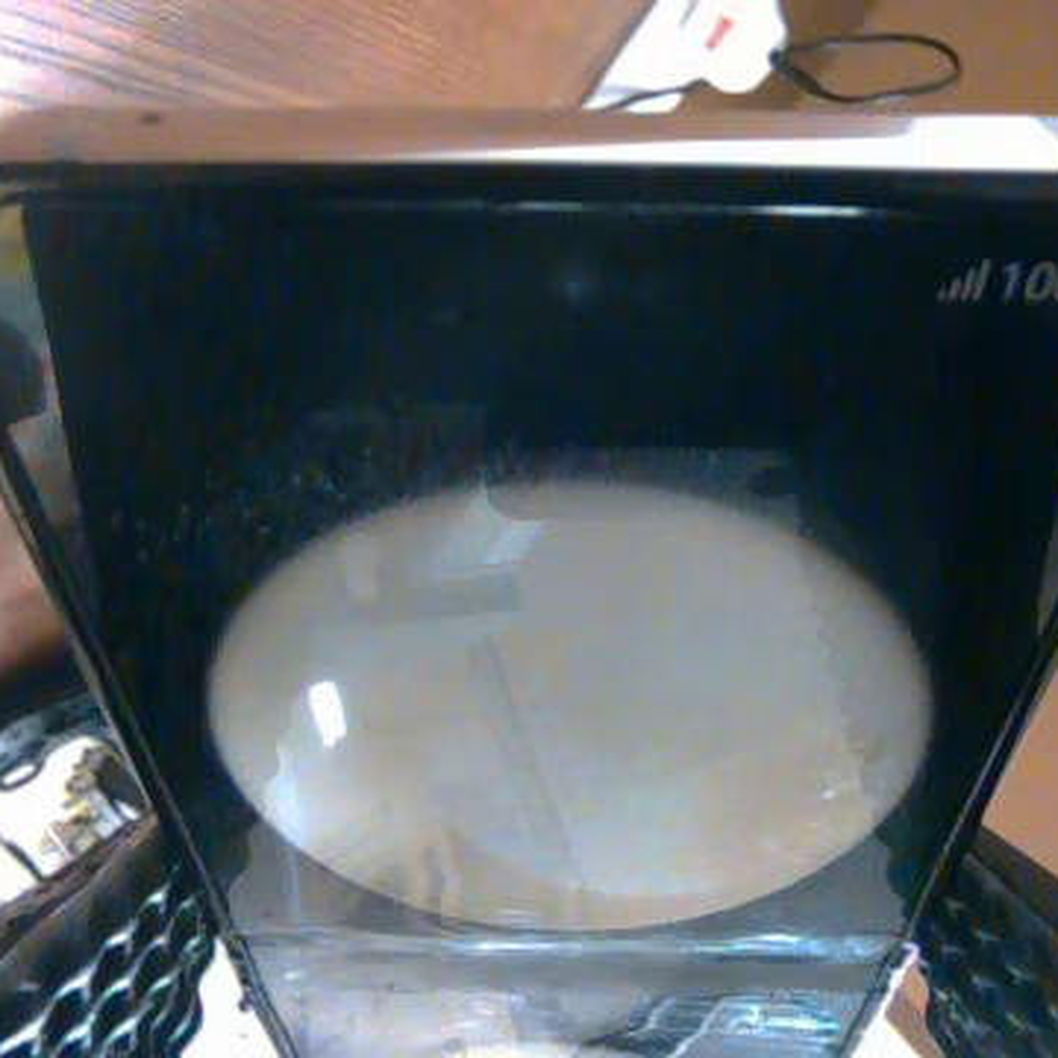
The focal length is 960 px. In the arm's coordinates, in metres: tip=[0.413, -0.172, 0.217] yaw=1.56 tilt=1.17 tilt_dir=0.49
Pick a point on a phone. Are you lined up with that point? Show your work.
Phone: at (571, 445)
Where the gripper would land if lowered straight down: (573, 868)
Error right in the image ≈ 0.025 m
Error up in the image ≈ 0.038 m
Image right, in the arm's axes = (cos(yaw), sin(yaw)) = (cos(1.56), sin(1.56)) = (0.011, 1.000)
Image up, in the arm's axes = (-sin(yaw), cos(yaw)) = (-1.000, 0.011)
Move = error right × image right + error up × image up = 0.025 × (0.011, 1.000) + 0.038 × (-1.000, 0.011) = (-0.038, 0.025) m
Goal = tip + move = (0.413, -0.172) + (-0.038, 0.025) = (0.375, -0.147) m
Distance to move = √((-0.038)² + 0.025²) = 0.045 m
Lined up (within 0.02 m)? 0.045 ≥ 0.02, so no
